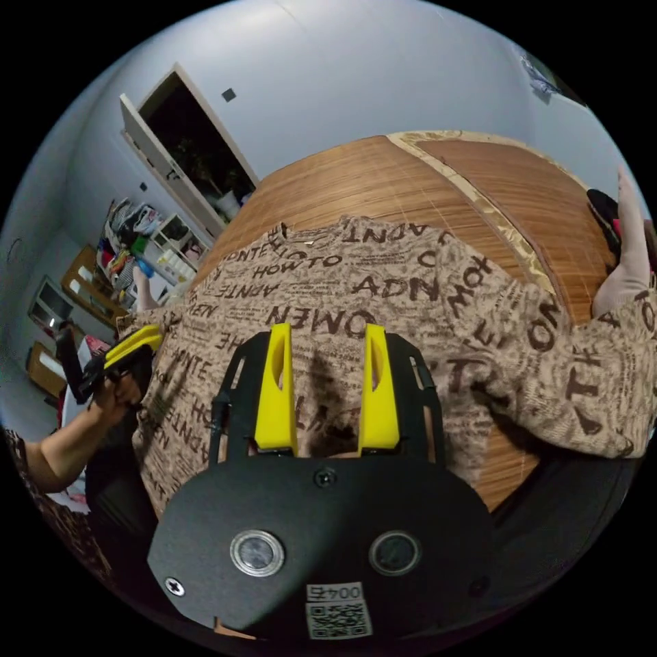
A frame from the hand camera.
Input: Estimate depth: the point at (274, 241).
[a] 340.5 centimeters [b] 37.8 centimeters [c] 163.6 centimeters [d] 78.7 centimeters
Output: [b]
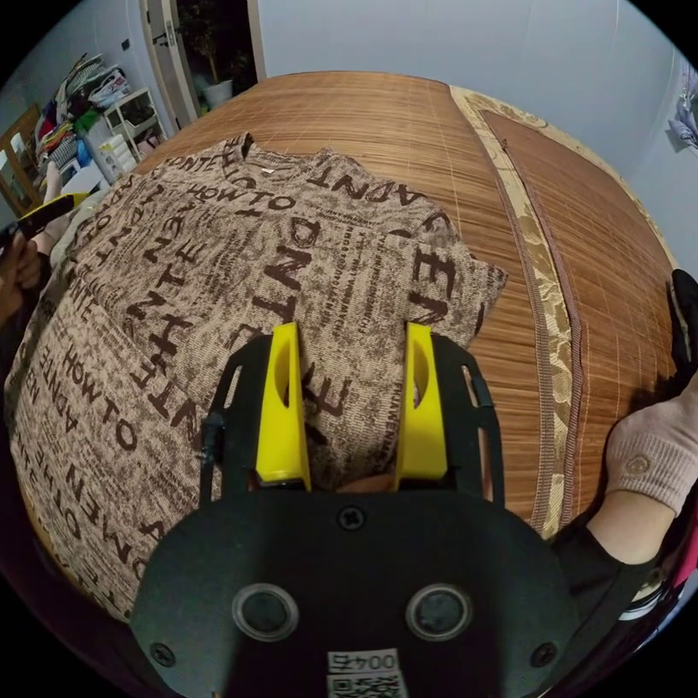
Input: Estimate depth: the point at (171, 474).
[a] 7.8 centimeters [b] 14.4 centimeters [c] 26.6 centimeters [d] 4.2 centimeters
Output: [b]
